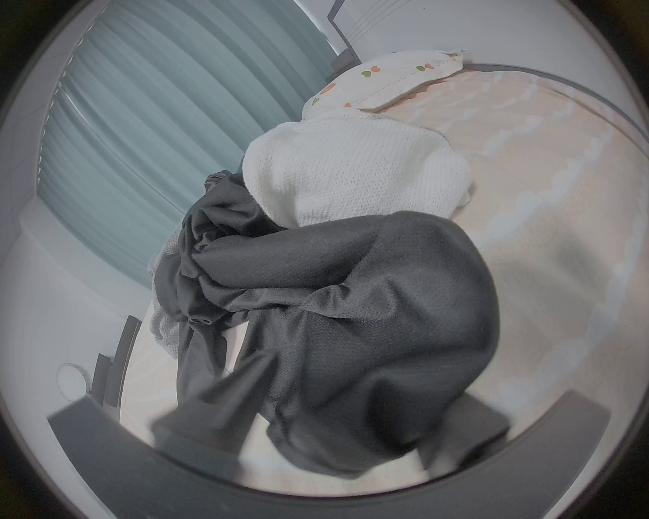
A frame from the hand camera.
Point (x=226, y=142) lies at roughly 100.5 centimetres from the camera.
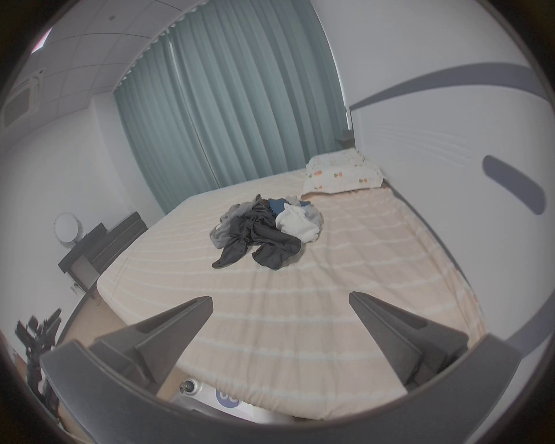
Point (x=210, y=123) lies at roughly 150.2 centimetres from the camera.
